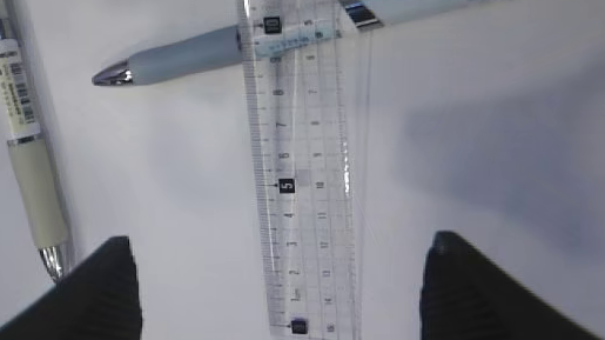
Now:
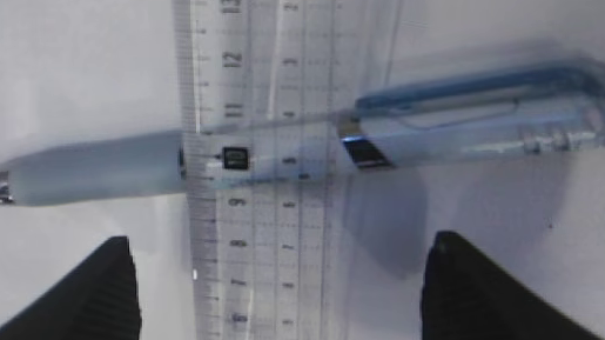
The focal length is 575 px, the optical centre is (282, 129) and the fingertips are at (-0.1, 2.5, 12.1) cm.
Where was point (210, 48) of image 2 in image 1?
out of view
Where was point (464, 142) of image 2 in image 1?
out of view
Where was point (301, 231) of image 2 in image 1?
[320, 77]
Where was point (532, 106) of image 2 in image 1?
out of view
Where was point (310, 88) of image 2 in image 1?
out of view
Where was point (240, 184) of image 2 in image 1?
[276, 45]
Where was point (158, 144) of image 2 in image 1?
[224, 32]
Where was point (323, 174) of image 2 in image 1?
[332, 30]
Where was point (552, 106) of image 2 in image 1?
out of view
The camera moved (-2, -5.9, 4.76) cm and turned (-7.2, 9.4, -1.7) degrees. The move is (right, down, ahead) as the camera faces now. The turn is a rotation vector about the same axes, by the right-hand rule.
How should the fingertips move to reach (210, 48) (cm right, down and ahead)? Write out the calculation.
Same point in image 1: out of view, so can't triangulate
Depth by eye ≈ 11.1 cm
Right of the camera = (x − centre x) × depth ÷ focal length = (210 − 282) × 11.1 ÷ 575 = -1.4 cm
Down from the camera = (y − centre y) × depth ÷ focal length = (48 − 129) × 11.1 ÷ 575 = -1.6 cm
Offset = (right, down, depth) − fingertips = (-1.4, -1.6, 11.1) − (-0.1, 2.5, 12.1) = (-1.3, -4.1, -1.0) cm
Would closing now pinch that exact spot? no
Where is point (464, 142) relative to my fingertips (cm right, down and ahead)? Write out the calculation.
Same point in image 1: out of view, so can't triangulate
Depth by eye ≈ 10.9 cm
Right of the camera = (x − centre x) × depth ÷ focal length = (464 − 282) × 10.9 ÷ 575 = 3.5 cm
Down from the camera = (y − centre y) × depth ÷ focal length = (142 − 129) × 10.9 ÷ 575 = 0.2 cm
Offset = (right, down, depth) − fingertips = (3.5, 0.2, 10.9) − (-0.1, 2.5, 12.1) = (3.6, -2.3, -1.2) cm
Would closing now pinch that exact spot? no
